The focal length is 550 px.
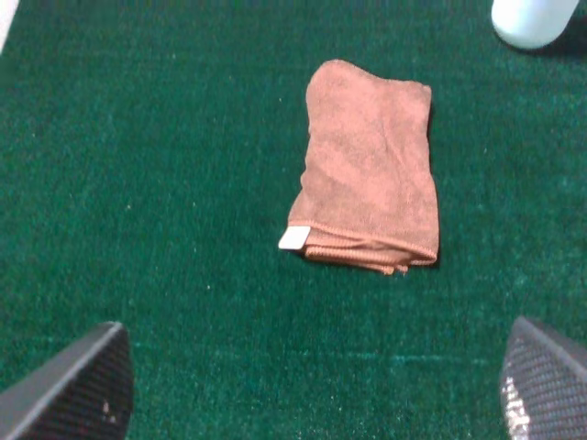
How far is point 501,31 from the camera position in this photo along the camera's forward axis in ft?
1.752

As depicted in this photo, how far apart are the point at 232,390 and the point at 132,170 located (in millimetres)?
206

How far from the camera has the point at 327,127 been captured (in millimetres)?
470

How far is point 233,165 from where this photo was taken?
0.469m

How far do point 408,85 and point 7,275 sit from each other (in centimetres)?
35.8

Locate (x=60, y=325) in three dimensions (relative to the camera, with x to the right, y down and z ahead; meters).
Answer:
(-0.168, 0.073, 0.397)

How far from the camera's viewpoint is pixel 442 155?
471 millimetres

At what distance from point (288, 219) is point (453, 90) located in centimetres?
20.4

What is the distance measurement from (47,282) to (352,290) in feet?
0.741

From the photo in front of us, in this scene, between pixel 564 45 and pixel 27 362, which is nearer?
pixel 27 362

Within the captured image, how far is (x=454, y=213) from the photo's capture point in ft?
1.451

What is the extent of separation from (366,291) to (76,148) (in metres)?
0.276

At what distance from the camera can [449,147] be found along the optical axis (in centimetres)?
47.5

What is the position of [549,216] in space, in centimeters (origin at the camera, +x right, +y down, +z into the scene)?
(19.8, -0.4, 44.2)

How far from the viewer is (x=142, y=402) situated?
0.367 meters

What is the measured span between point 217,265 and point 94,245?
0.098 meters

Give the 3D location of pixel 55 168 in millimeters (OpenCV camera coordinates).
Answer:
(-204, -45, 471)

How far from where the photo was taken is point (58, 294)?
0.410 m

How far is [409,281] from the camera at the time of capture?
0.414 metres
